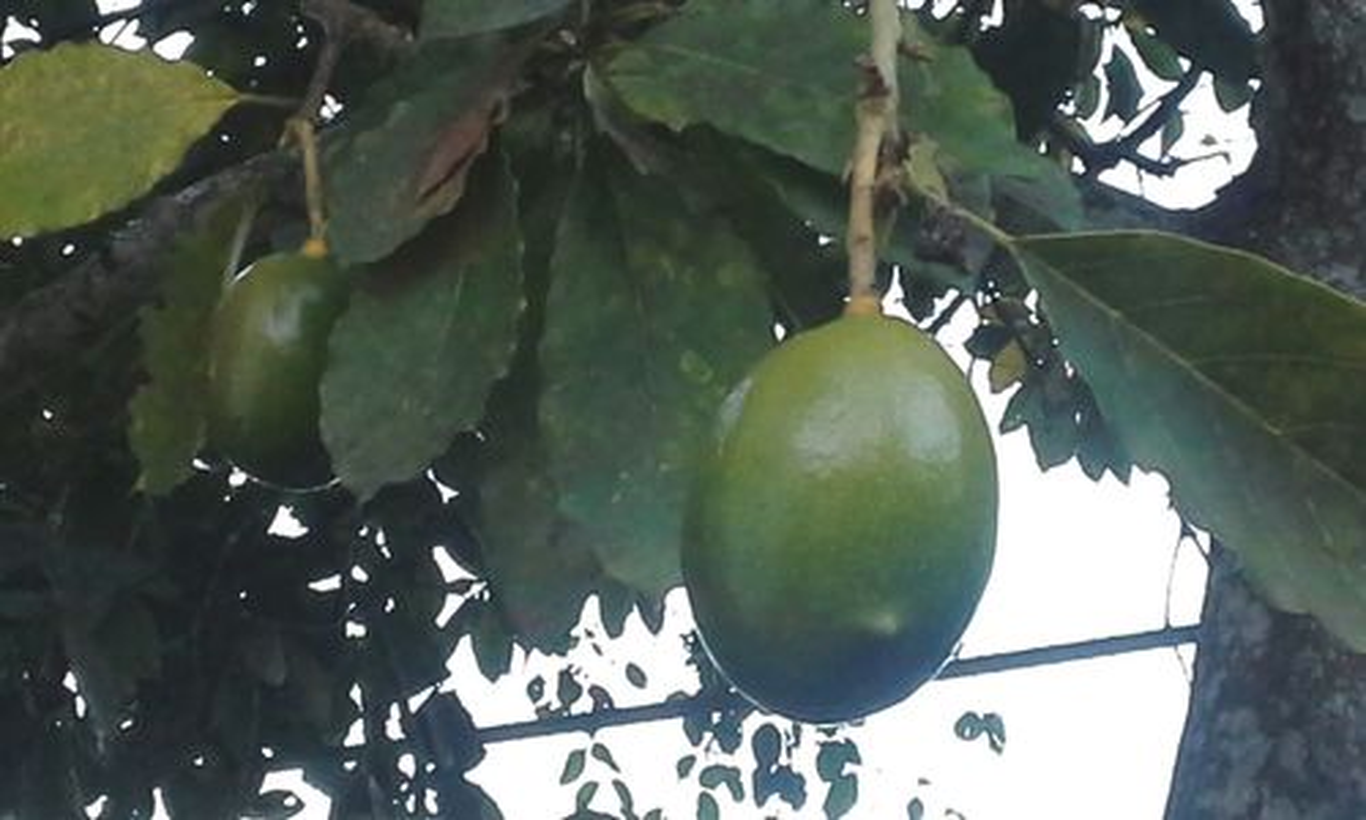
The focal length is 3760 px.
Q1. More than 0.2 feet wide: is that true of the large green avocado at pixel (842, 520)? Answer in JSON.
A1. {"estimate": true}

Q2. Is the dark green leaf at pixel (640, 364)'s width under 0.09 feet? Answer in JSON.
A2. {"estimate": false}

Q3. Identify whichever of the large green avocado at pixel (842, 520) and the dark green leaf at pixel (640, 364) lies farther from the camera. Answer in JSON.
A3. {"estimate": "dark green leaf"}

